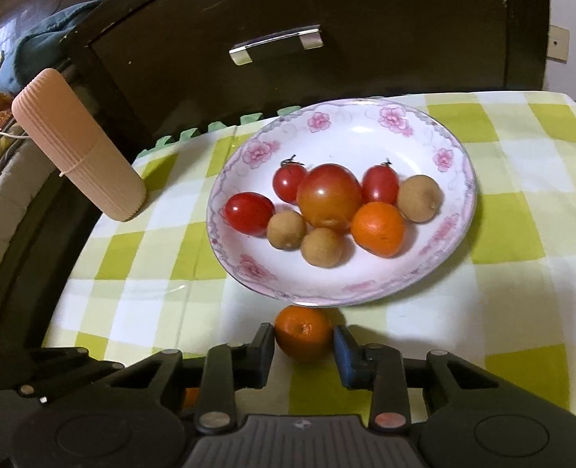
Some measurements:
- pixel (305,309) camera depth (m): 0.136
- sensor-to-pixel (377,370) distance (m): 0.077
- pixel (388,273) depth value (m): 0.156
